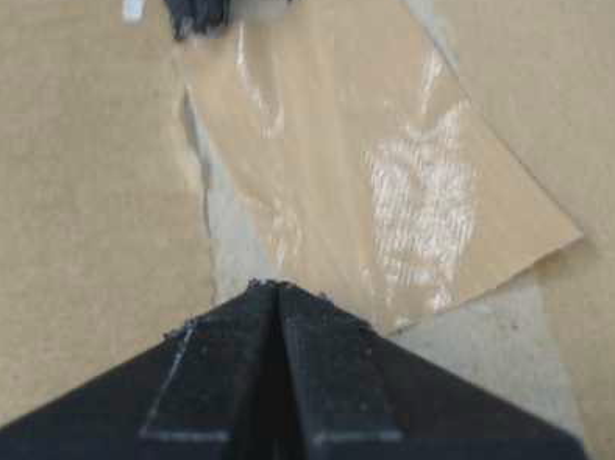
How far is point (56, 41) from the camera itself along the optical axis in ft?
0.67

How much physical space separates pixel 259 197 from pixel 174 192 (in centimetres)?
1.6

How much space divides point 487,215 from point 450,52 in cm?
4.0

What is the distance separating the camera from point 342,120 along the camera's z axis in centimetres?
19.1

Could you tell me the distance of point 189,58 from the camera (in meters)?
0.20

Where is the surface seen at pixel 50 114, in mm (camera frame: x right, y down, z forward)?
(-50, -22, 197)

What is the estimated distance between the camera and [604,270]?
17.8 centimetres

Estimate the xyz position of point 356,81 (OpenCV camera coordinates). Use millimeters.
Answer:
(9, -28, 196)

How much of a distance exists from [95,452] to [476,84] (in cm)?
12.6

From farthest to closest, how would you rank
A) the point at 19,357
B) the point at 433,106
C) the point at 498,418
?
1. the point at 433,106
2. the point at 19,357
3. the point at 498,418

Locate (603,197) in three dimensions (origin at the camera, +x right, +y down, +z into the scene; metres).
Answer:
(0.054, -0.006, 0.186)

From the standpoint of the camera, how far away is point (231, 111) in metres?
0.19

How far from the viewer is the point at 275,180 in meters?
0.19

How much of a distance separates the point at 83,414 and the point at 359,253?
0.267 feet

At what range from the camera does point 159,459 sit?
9.3 centimetres

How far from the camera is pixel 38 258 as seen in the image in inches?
7.07

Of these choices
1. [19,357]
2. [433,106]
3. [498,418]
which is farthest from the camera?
[433,106]

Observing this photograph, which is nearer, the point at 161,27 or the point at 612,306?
the point at 612,306

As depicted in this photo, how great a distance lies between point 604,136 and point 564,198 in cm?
1.7

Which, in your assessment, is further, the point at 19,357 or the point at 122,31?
the point at 122,31

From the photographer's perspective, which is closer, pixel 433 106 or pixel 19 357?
pixel 19 357

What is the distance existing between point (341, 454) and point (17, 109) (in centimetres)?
13.0

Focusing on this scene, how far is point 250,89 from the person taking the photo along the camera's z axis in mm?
194
